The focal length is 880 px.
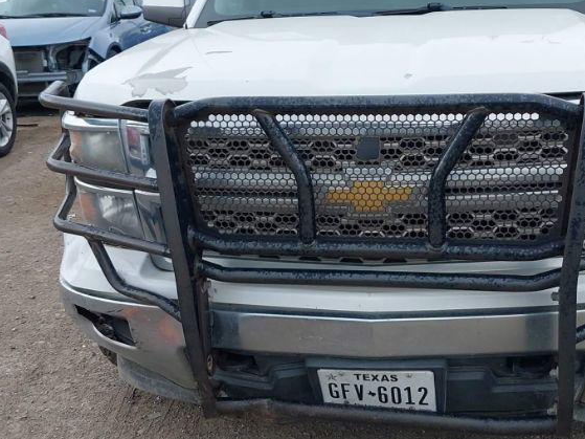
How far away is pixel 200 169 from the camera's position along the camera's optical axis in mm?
2443

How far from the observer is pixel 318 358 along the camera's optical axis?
2.48 metres

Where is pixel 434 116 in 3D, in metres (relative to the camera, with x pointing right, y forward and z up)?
(0.36, 2.22, 0.26)

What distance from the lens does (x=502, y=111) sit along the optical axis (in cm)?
212

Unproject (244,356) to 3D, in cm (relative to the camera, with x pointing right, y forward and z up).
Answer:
(-14, 265, -41)

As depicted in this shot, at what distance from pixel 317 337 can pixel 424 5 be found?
1.78 meters

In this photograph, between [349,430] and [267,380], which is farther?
[349,430]

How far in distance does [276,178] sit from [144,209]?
1.48ft

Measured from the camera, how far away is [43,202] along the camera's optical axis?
6.59 metres

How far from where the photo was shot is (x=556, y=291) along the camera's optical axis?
91.3 inches

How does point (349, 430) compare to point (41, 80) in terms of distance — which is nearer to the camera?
point (349, 430)

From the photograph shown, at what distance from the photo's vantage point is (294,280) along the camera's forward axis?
2.38m

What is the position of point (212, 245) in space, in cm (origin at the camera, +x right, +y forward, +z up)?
(-22, 243, -7)

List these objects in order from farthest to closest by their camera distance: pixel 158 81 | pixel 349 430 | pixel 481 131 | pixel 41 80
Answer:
pixel 41 80 → pixel 349 430 → pixel 158 81 → pixel 481 131

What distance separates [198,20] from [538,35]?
5.50ft

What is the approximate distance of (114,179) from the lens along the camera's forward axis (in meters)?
2.48

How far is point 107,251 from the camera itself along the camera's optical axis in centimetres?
274

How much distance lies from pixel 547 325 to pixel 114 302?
1.26 m

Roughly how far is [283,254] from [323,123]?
0.38 m

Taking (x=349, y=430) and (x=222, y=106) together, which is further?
(x=349, y=430)

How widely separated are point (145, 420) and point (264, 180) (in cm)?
141

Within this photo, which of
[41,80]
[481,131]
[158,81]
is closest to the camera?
[481,131]

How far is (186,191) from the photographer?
2.43 m
